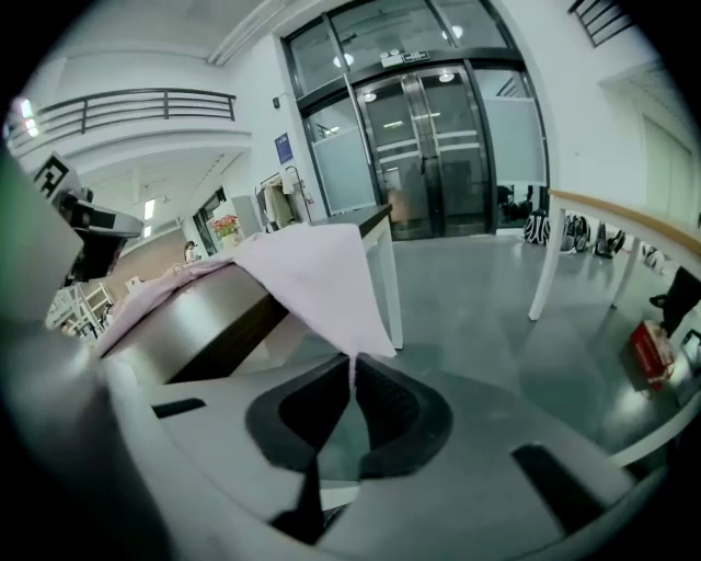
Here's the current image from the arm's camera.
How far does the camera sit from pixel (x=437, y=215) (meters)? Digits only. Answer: 2.18
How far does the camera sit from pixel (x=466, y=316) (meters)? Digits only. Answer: 1.02
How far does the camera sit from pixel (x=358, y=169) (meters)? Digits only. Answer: 2.31
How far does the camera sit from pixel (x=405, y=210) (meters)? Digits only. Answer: 2.33
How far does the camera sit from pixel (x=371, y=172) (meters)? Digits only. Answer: 2.19
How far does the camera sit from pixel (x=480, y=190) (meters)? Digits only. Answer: 1.78
